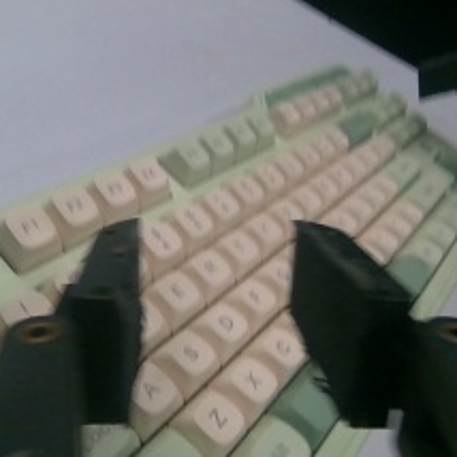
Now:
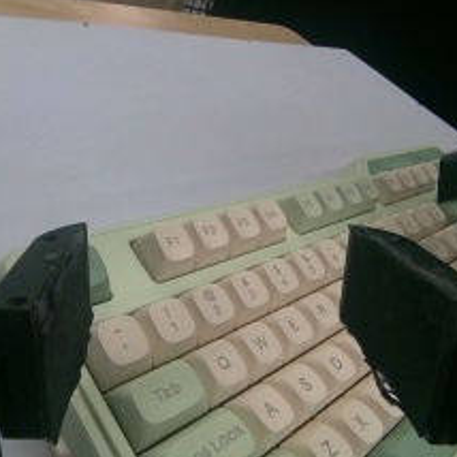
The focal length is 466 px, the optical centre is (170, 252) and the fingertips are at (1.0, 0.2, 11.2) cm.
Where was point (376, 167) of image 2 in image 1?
[275, 98]
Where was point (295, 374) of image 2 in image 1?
[180, 345]
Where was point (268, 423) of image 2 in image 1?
[148, 408]
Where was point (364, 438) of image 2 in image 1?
[255, 398]
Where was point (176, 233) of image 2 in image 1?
[33, 217]
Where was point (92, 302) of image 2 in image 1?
out of view
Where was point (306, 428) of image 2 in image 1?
[195, 400]
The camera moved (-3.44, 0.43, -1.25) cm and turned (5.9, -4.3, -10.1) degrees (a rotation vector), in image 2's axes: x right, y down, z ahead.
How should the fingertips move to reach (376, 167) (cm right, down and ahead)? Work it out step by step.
Match in image 1: (275, 98)
Lens distortion: small
With the camera's turn undone = (275, 98) rotated by (-5.9, 4.3, 10.1) degrees = (330, 170)
Parallax in x = 330 − 376 = -46 px
Pixels from centre = 330 − 170 = 160 px
Depth = (focal length × move right − pixels from centre × move ahead) / parallax = (466 × (-3.44) − 160 × (-1.25)) / (-46) = (-1603.04 − (-200)) / (-46) = -1403.04 / (-46) = 30.5 cm
Right of the camera = (x − centre x) × depth / focal length = (376 − 170) × 30.5 / 466 = 13.5 cm
Down from the camera = (y − centre y) × depth / focal length = (167 − 252) × 30.5 / 466 = -5.6 cm
From the fingertips = (right, down, depth) − fingertips = (13.5, -5.6, 30.5) − (1.0, 0.2, 11.2) = (12.5, -5.8, 19.3) cm
Between the fingers? no
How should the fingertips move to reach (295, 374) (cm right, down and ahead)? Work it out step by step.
Match in image 1: (180, 345)
Lens distortion: small
With the camera's turn undone = (180, 345) rotated by (-5.9, 4.3, 10.1) degrees = (194, 400)
Parallax in x = 194 − 295 = -101 px
Pixels from centre = 194 − 170 = 24 px
Depth = (focal length × move right − pixels from centre × move ahead) / parallax = (466 × (-3.44) − 24 × (-1.25)) / (-101) = (-1603.04 − (-30)) / (-101) = -1573.04 / (-101) = 15.6 cm
Right of the camera = (x − centre x) × depth / focal length = (295 − 170) × 15.6 / 466 = 4.2 cm
Down from the camera = (y − centre y) × depth / focal length = (374 − 252) × 15.6 / 466 = 4.1 cm
From the fingertips = (right, down, depth) − fingertips = (4.2, 4.1, 15.6) − (1.0, 0.2, 11.2) = (3.2, 3.9, 4.4) cm
Between the fingers? no
